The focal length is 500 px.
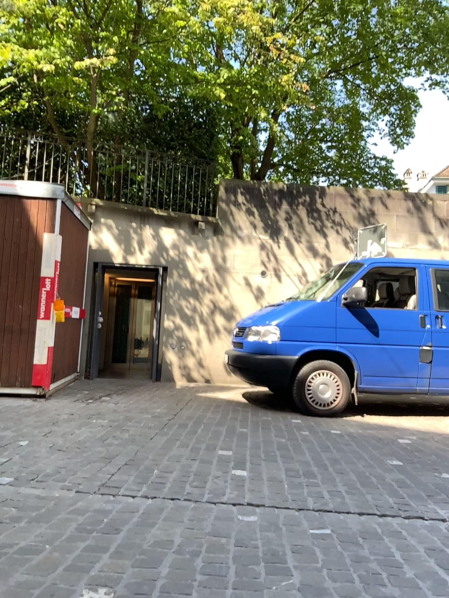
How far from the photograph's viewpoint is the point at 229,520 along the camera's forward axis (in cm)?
225

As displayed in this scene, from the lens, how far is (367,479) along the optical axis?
3170mm

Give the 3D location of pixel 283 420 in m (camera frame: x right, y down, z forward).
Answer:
(0.56, 1.20, 4.87)

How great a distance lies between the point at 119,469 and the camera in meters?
3.05

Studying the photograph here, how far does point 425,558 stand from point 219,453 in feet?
6.04

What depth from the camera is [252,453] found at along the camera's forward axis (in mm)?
3639

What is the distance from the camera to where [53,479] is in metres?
2.77

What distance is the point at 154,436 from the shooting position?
3.98 m

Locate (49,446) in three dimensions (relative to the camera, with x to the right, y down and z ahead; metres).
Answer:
(-1.23, 1.04, 3.50)

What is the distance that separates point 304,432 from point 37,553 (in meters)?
2.98

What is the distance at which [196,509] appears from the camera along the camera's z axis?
241 cm

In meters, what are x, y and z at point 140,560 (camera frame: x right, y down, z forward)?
(-0.30, 0.93, 1.76)

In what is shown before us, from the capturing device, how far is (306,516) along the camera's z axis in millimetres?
2398

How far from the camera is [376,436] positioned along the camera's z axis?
4367 millimetres
